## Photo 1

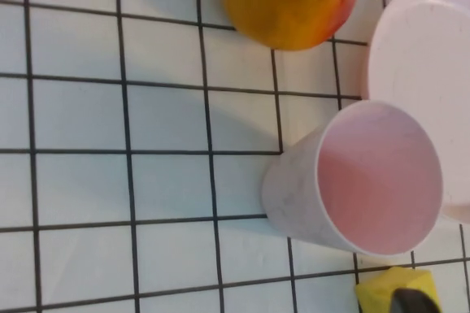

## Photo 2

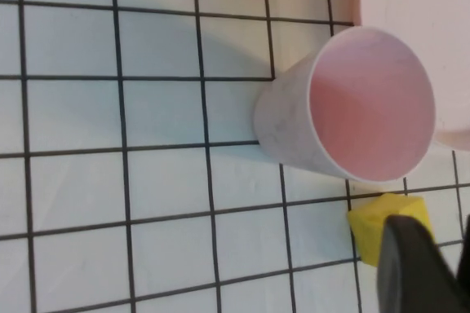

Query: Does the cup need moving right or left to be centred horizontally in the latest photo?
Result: left
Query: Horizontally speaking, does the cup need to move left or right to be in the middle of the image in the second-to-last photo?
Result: left
